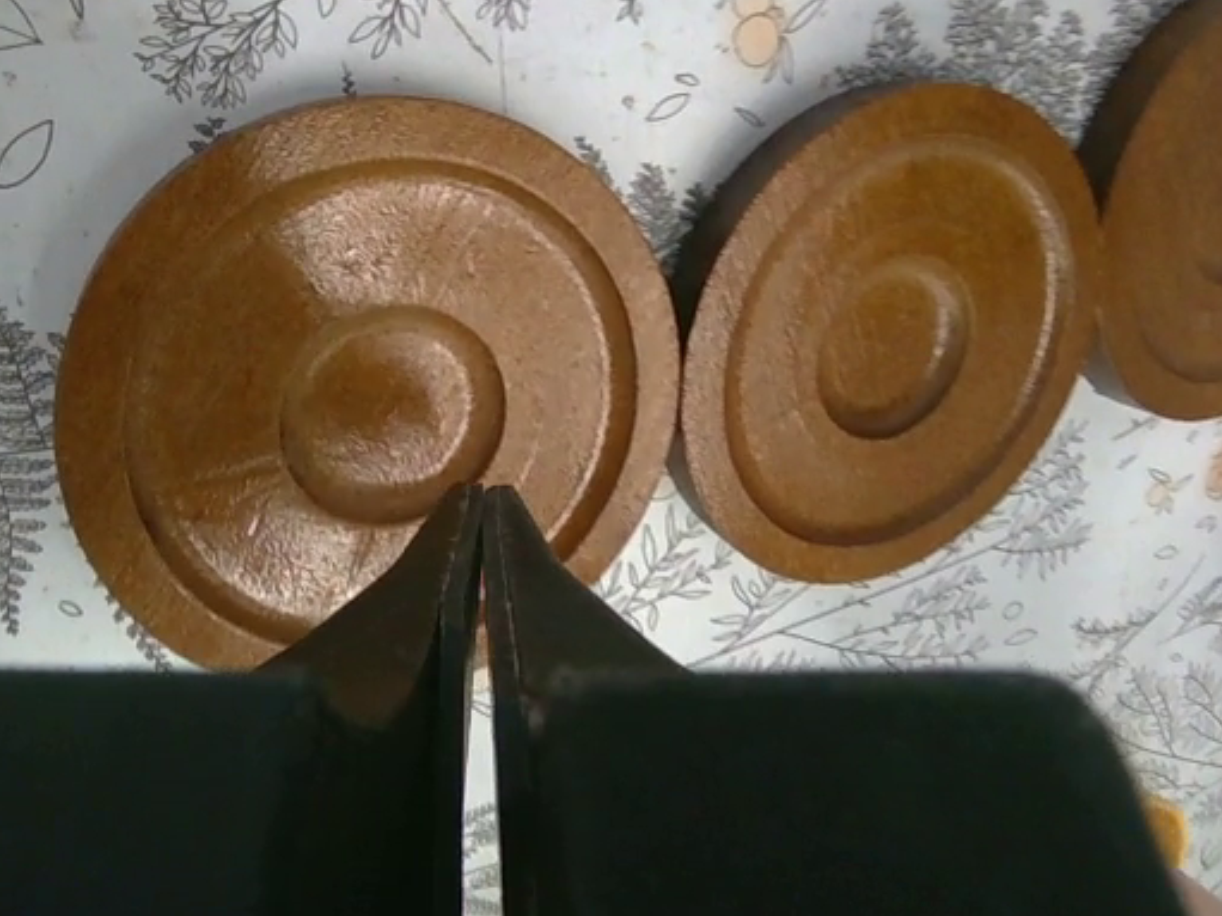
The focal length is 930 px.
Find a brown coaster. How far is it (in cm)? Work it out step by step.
Pixel: (1172, 142)
Edges: (1170, 17), (1170, 414)
Size in the image = 414 − 17 = 397 px
Physical size ≈ 9.6 cm
Distance from the camera = focal length × physical size ÷ size in the image = 930 × 9.6 ÷ 397 = 22.5 cm
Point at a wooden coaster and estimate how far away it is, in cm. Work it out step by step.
Pixel: (376, 304)
Edges: (58, 442), (666, 289)
Size in the image = √((666 − 58)² + (442 − 289)²) = 627 px
Physical size ≈ 10.6 cm
Distance from the camera = focal length × physical size ÷ size in the image = 930 × 10.6 ÷ 627 = 15.7 cm
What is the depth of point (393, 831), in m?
0.056
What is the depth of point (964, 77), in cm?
19.3
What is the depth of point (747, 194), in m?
0.174
